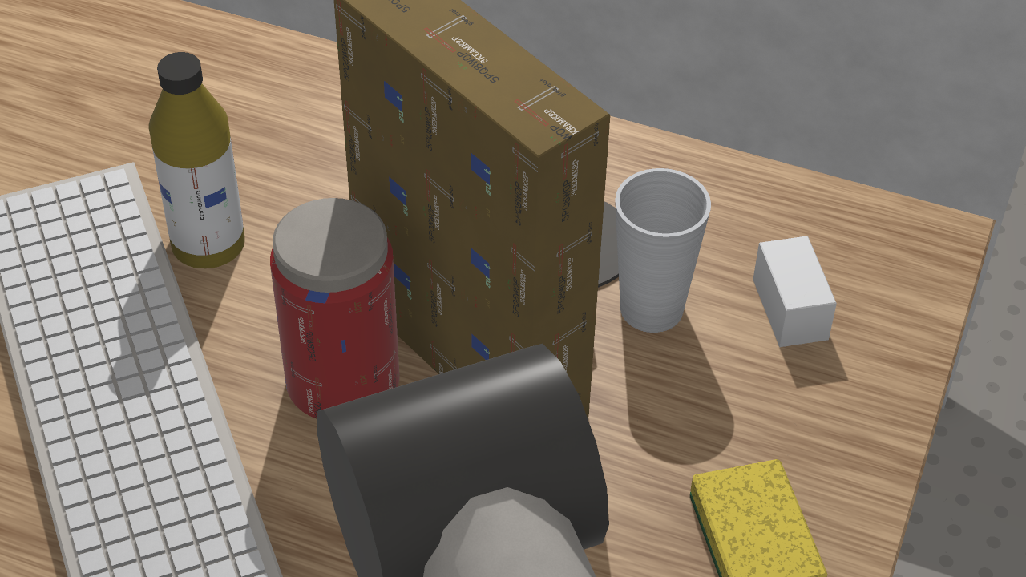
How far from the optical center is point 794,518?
119.0 centimetres

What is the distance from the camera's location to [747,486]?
1207 millimetres

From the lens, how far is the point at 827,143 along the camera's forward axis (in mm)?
1900

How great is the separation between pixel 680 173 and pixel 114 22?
560 millimetres

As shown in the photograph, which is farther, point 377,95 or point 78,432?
point 78,432

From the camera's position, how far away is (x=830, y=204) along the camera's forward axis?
141.9cm

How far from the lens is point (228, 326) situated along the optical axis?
1.327 metres

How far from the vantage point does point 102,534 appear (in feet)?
3.897

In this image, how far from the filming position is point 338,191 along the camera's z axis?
1422 millimetres

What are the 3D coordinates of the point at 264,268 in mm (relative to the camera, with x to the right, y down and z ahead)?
(-189, -16, 1366)

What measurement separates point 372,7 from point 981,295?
132.4 centimetres

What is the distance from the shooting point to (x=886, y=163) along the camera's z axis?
6.201 feet

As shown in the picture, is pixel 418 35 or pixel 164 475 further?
pixel 164 475

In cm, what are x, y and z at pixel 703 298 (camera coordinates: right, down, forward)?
(14.3, 0.8, 135.1)

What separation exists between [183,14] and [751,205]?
525mm

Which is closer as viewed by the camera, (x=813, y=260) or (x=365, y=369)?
(x=365, y=369)

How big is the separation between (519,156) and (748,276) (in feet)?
1.208
